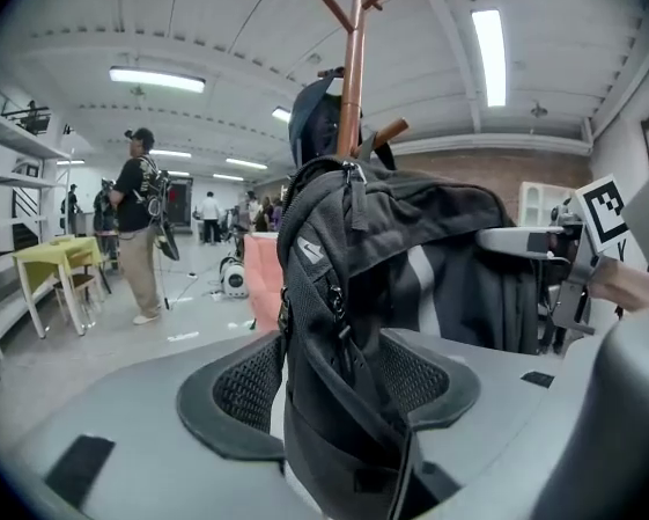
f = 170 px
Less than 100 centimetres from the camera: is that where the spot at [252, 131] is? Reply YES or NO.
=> NO
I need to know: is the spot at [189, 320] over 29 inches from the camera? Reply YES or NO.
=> YES
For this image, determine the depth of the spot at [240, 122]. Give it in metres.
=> Close to 2.65 metres.
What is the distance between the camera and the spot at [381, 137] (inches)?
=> It's 8 inches away.
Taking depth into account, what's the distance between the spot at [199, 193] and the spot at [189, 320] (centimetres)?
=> That's roughly 496 centimetres.
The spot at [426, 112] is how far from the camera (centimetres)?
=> It's about 191 centimetres away.
